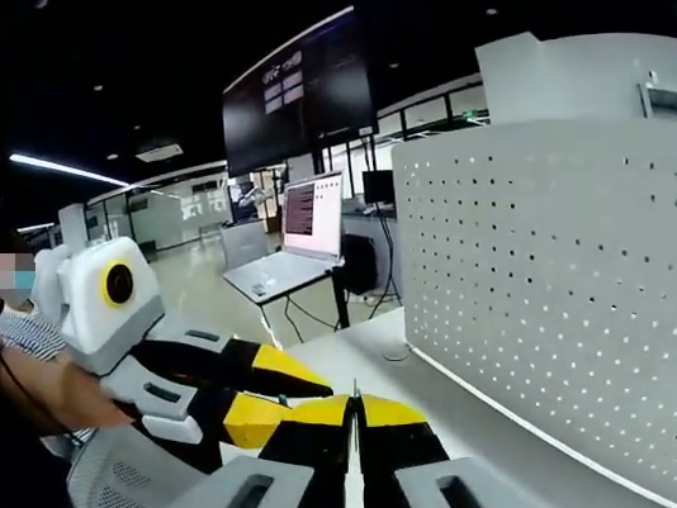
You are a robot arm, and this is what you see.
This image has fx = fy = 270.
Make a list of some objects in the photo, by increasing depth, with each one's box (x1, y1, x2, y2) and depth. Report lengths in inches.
- large black display screen: [223, 10, 375, 176]; 20.6 in
- small laptop table: [223, 264, 350, 329]; 29.2 in
- open laptop: [223, 172, 342, 304]; 31.2 in
- black computer monitor: [363, 170, 396, 204]; 109.4 in

